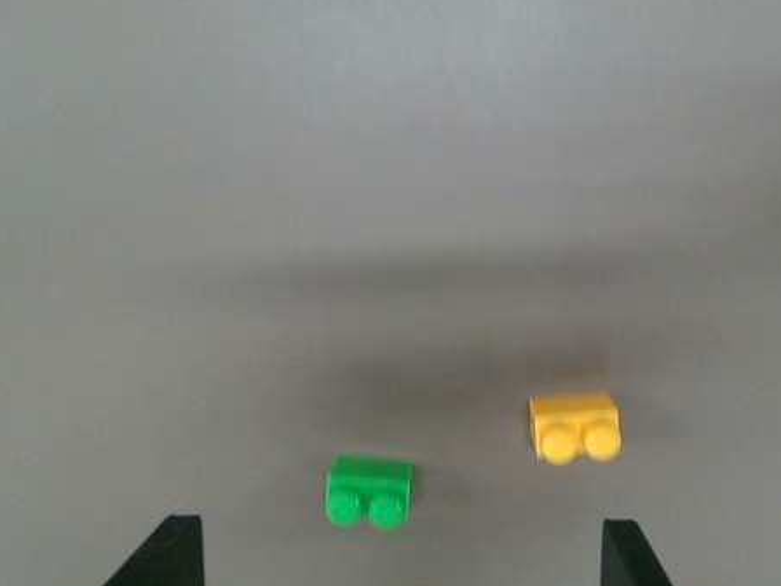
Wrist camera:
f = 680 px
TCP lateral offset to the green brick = left by 51 mm
